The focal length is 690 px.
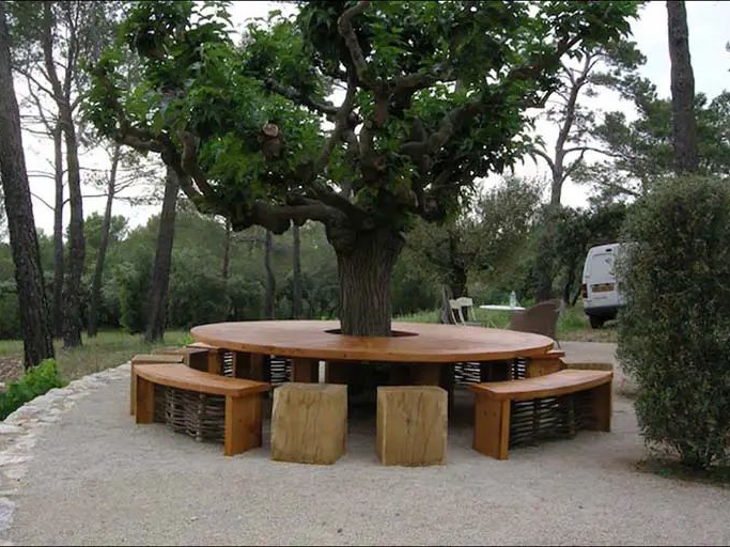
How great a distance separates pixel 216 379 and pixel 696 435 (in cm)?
281

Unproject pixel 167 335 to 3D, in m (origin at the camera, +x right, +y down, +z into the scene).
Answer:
(-4.64, 1.47, 16.22)

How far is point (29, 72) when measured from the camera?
15342mm

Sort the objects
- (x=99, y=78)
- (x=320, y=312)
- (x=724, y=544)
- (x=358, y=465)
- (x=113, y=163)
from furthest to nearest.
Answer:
(x=320, y=312), (x=113, y=163), (x=99, y=78), (x=358, y=465), (x=724, y=544)

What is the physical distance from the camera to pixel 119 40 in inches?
185

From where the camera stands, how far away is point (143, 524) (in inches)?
112

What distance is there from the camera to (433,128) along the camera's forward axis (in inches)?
233

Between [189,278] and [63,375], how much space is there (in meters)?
17.4

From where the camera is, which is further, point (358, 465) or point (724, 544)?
point (358, 465)

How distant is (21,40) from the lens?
1443 centimetres

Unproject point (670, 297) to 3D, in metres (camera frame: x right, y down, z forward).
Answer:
(1.61, 0.13, 3.62)

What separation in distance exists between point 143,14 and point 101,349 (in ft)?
28.8

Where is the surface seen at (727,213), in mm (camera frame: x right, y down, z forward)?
(1871, -312, 3557)

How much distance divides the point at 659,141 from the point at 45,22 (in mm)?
16884

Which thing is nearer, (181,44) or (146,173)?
(181,44)

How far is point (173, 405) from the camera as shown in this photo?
15.6ft

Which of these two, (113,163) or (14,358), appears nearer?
(14,358)

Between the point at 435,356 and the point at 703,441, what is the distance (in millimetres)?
1525

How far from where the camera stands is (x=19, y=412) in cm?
507

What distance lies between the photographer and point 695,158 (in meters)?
8.84

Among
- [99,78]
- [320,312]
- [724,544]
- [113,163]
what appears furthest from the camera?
[320,312]

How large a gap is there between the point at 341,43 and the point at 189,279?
21462mm

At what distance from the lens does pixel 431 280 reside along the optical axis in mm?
14955
